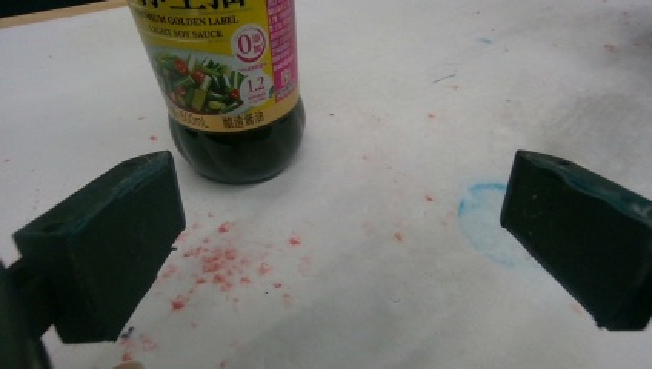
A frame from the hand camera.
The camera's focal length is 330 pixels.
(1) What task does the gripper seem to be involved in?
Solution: The open gripper seems to be approaching a bottle, perhaps to pick it up.
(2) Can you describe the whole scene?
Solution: A dark bottle of light soy sauce with a yellow and pink label stands on a white surface marked with red specks and a faint blue mark. Two dark gripper fingers reach in from the left and right sides, with open space between them. The top of the bottle is cut off by the edge of the photo.
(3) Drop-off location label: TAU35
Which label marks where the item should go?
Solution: The item should go to the location labelled TAU35.
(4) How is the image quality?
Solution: Slightly soft and grainy, with dull lighting.
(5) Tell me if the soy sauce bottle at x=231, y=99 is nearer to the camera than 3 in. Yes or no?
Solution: no
